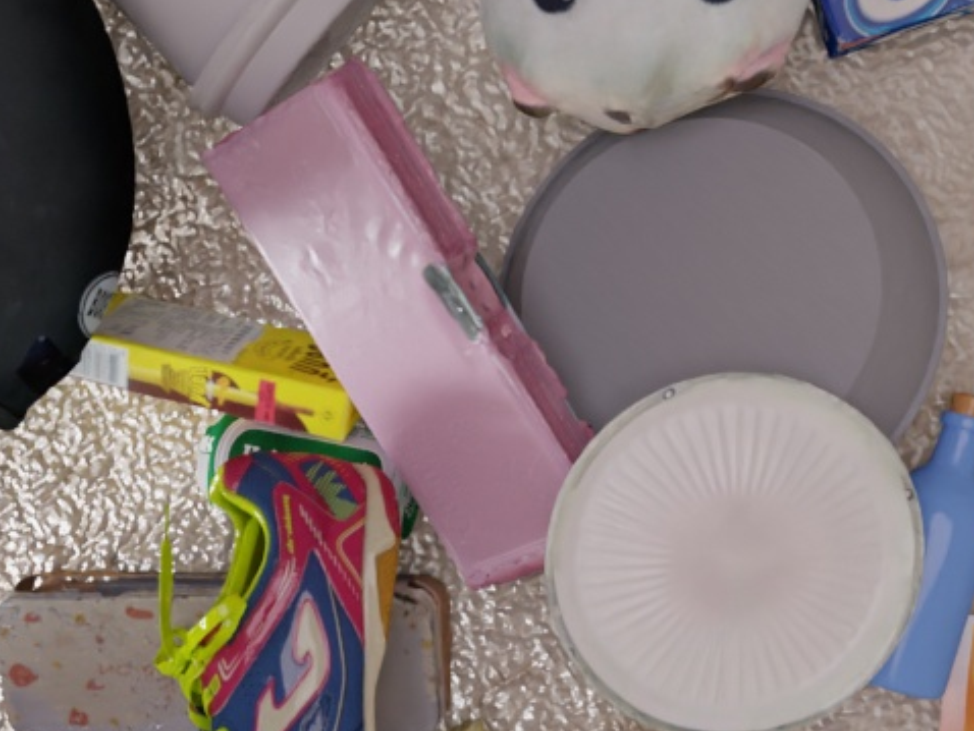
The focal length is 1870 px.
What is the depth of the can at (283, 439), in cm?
87.4
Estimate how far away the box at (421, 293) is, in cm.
80.3
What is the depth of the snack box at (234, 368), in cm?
87.7
